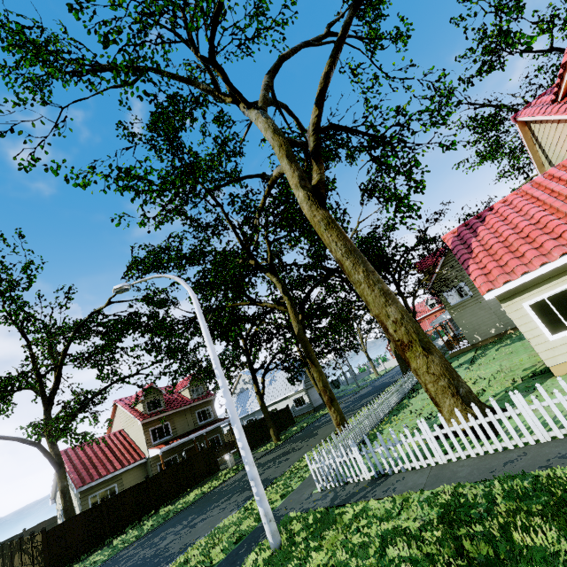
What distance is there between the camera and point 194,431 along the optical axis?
2794 cm

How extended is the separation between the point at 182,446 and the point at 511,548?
29199 millimetres

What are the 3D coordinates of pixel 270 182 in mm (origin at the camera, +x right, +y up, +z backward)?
(-765, 6038, -16875)

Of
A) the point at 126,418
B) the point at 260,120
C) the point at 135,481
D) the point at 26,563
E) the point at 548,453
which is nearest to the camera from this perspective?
the point at 548,453

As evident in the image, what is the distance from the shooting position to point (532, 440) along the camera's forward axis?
6.34 meters

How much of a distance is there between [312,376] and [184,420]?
1503 cm

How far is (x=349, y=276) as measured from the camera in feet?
34.7

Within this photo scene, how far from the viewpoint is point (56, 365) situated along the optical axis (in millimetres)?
21625

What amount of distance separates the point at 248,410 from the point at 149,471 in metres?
18.5

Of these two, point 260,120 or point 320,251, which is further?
point 320,251

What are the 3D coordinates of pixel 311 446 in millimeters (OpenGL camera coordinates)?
(1729, -10071, -17562)

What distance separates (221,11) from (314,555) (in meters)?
19.8

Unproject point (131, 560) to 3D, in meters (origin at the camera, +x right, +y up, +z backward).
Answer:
(-6.26, -11.41, -11.68)

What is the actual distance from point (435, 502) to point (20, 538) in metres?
26.4

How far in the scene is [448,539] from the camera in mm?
4738

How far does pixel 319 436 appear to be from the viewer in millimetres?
19438

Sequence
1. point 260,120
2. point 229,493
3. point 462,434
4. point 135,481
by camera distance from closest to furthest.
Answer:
1. point 462,434
2. point 260,120
3. point 229,493
4. point 135,481

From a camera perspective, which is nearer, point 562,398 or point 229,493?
point 562,398

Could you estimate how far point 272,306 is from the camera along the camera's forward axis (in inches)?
789

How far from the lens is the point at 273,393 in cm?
4006

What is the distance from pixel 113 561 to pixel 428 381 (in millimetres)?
15811

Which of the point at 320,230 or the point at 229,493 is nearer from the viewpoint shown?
the point at 320,230

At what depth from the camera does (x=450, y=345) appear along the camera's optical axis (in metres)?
27.9
